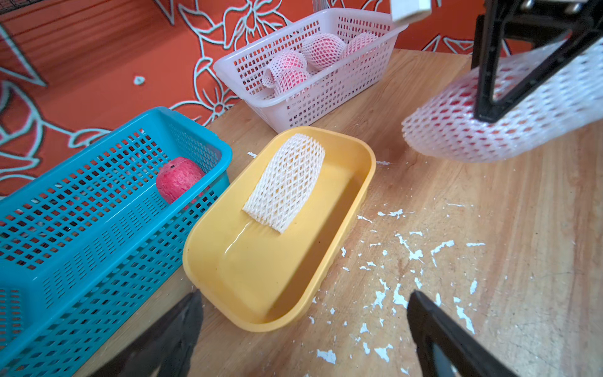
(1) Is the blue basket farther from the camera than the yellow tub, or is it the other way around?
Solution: Probably the blue basket.
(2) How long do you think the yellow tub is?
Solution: Around 244 mm long.
